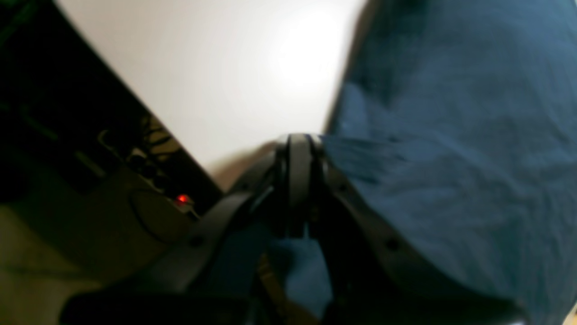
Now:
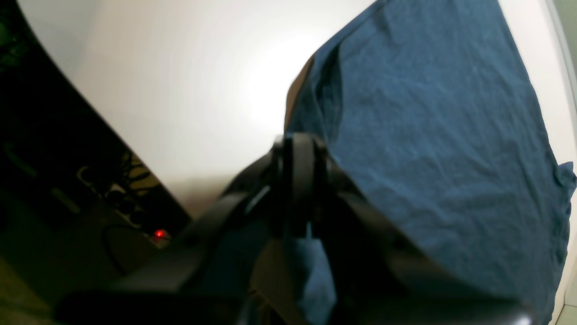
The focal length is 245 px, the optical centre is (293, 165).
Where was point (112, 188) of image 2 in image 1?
[134, 152]
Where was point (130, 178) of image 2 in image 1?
[150, 143]
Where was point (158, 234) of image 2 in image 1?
[181, 198]
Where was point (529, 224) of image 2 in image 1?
out of view
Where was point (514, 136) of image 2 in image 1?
out of view
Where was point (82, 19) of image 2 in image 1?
out of view
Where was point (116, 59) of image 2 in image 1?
out of view
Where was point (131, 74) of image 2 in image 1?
out of view
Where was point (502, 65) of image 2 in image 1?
out of view
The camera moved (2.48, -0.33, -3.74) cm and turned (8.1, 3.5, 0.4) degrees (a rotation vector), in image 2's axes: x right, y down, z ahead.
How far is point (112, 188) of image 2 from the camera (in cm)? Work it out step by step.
In image 1: (134, 152)
Lens distortion: small
Corrected for the turn = (134, 152) rotated by (-8.1, -3.5, -0.4) degrees = (111, 188)
Disparity in x = 111 - 112 = -1 px, too small to triangulate
Estimated depth ≈ 69.2 cm
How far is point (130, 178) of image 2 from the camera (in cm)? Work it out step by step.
In image 1: (150, 143)
Lens distortion: small
Corrected for the turn = (150, 143) rotated by (-8.1, -3.5, -0.4) degrees = (130, 179)
Disparity in y = 179 - 178 = 1 px, too small to triangulate
Estimated depth ≈ 71.3 cm
